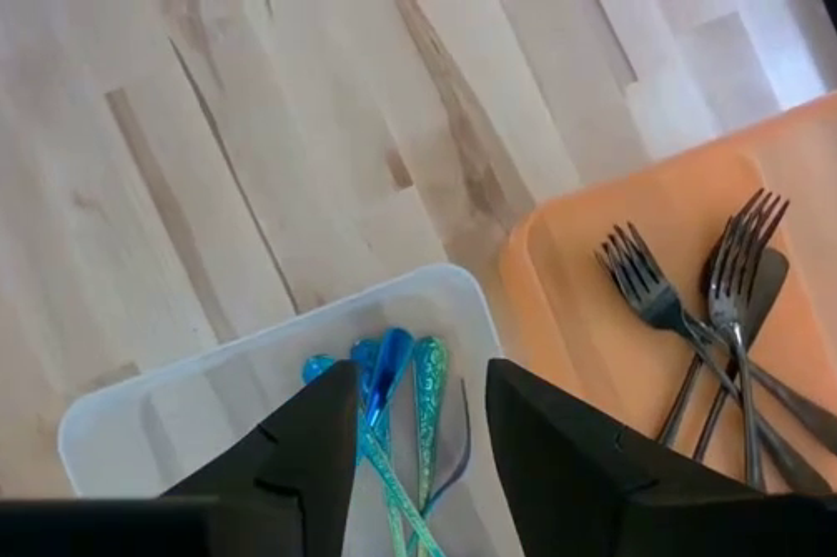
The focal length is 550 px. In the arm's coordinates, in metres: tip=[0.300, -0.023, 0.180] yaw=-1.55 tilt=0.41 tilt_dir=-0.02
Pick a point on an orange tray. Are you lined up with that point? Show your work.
Orange tray: pixel (816, 155)
Going straight down, the gripper lands at: (397, 348)
Gap right in the picture ≈ 0.244 m
Gap up in the picture ≈ 0.110 m
Picture right, in the arm's axes = (cos(yaw), sin(yaw)) = (cos(-1.55), sin(-1.55)) = (0.021, -1.000)
Picture up, in the arm's axes = (-sin(yaw), cos(yaw)) = (1.000, 0.021)
Move = gap right × picture right + gap up × picture up = 0.244 × (0.021, -1.000) + 0.110 × (1.000, 0.021) = (0.115, -0.242) m
New position = tip + move = (0.300, -0.023) + (0.115, -0.242) = (0.415, -0.265) m
Length of the move = √(0.115² + (-0.242)²) = 0.268 m
Lined up (within 0.02 m)? 0.268 ≥ 0.02, so no
